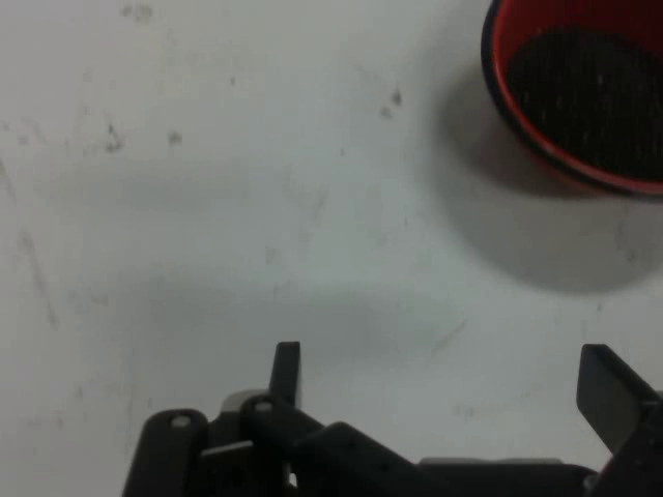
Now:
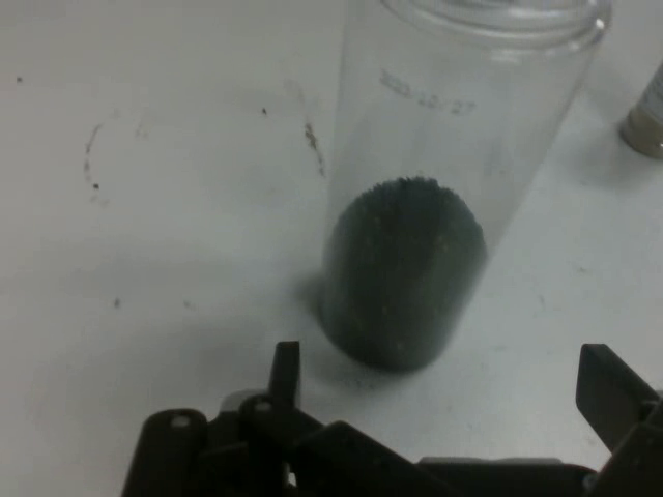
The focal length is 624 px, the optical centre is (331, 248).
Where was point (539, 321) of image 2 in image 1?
out of view
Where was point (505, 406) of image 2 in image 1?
out of view
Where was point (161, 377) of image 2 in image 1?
out of view
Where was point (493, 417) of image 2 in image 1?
out of view
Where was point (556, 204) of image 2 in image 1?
out of view
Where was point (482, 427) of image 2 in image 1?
out of view
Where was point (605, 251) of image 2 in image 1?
out of view
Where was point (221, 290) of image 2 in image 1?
out of view
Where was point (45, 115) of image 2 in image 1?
out of view
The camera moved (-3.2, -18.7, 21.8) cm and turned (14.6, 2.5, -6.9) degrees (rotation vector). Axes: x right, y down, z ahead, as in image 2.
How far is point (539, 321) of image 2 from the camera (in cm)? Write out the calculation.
Match in image 1: out of view, so can't triangulate
Estimated depth ~ 29.0 cm
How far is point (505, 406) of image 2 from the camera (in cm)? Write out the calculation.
Match in image 1: out of view, so can't triangulate
Estimated depth ~ 26.4 cm
